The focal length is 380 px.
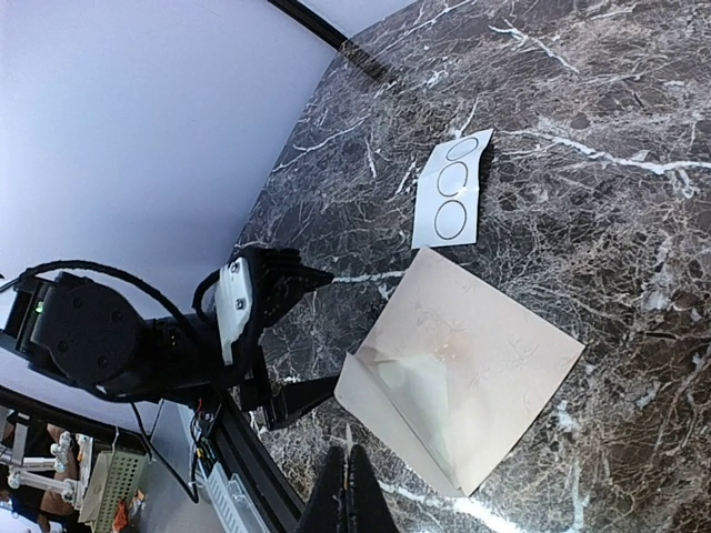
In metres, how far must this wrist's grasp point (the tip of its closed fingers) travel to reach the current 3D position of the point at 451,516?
0.15

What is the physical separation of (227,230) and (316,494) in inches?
27.74

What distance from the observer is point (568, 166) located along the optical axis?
0.743 feet

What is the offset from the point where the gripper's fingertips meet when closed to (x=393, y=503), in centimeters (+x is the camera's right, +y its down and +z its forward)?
(3.3, 11.1, 13.4)

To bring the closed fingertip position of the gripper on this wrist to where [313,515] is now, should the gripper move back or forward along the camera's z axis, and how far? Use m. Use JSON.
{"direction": "back", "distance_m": 0.031}

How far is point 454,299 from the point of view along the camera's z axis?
265mm

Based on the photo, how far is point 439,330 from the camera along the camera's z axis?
0.868 feet

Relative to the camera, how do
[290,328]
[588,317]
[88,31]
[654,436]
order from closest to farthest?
[654,436], [588,317], [290,328], [88,31]

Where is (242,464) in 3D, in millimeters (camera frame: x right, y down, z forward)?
(-118, 228, 389)

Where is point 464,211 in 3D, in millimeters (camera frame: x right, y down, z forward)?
(93, -43, 284)

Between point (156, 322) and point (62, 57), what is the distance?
2.115 feet

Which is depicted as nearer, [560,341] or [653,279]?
[653,279]

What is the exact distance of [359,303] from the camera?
1.144 feet

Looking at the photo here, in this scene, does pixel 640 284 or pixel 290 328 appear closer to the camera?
pixel 640 284

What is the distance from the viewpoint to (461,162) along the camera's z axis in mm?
295

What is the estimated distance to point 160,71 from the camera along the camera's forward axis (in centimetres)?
61.9

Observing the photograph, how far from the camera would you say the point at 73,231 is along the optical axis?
1.908ft

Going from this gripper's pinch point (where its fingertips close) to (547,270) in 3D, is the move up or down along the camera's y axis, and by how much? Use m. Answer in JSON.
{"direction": "up", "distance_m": 0.050}

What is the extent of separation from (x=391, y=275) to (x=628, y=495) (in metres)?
0.25

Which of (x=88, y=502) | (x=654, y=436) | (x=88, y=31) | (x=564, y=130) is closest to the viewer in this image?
(x=654, y=436)

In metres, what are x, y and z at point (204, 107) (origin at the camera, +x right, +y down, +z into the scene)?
(-0.279, -0.318, 0.677)

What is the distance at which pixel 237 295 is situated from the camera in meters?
0.22

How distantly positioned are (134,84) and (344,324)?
62.2cm

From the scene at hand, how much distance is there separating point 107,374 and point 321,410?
0.20 meters

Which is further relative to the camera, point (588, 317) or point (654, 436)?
point (588, 317)

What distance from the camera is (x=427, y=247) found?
1.009 feet

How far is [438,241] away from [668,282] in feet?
0.59
